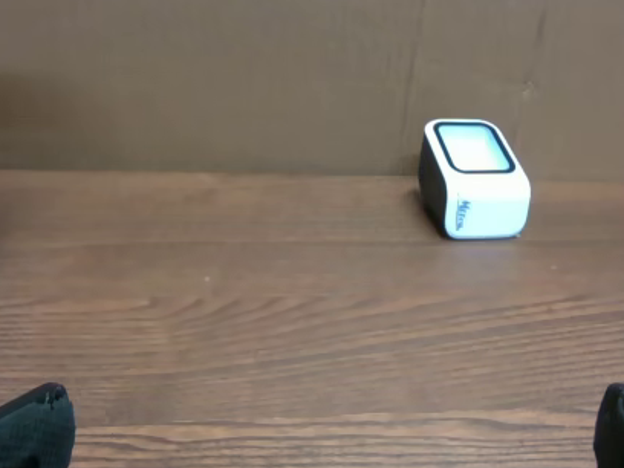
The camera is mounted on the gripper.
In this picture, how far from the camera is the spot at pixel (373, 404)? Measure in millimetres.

312

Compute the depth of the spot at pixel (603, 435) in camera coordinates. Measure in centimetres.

8.4

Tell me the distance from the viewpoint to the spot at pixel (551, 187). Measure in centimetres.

62.7

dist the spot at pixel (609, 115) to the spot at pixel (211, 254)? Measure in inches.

20.6

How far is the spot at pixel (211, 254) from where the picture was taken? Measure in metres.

0.456

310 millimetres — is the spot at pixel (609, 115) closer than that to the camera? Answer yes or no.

No

